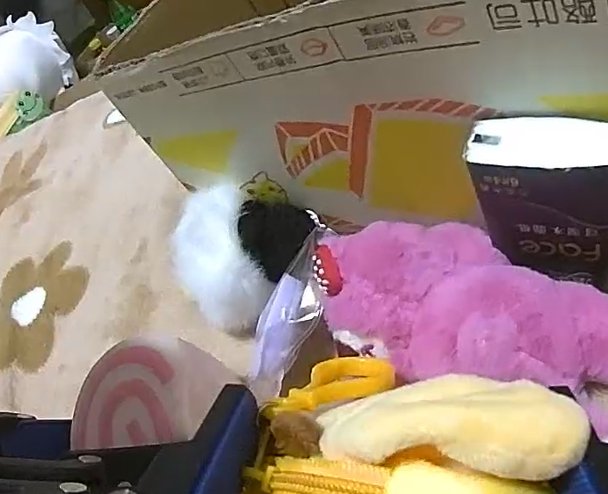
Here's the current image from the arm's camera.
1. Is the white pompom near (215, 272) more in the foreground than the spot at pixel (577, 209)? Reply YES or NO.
NO.
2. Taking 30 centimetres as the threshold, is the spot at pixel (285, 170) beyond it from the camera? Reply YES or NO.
NO.
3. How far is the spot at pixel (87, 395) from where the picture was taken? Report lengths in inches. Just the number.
7.2
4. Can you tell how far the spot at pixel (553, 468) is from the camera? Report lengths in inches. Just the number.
3.2
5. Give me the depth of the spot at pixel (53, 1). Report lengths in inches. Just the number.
62.9
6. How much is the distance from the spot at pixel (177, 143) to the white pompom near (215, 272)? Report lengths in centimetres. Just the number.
6.0
